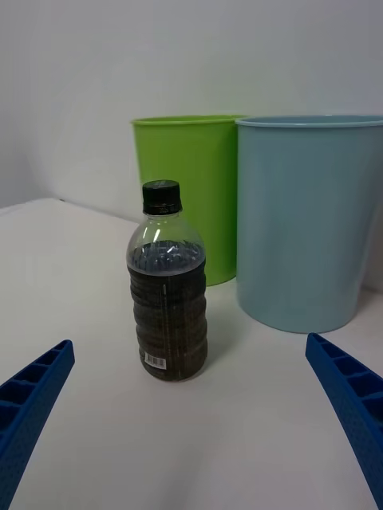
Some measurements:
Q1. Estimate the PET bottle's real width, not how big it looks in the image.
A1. 6.4 centimetres

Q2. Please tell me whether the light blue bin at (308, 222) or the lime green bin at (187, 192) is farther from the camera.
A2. The lime green bin

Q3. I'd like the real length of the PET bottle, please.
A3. 18.4 centimetres

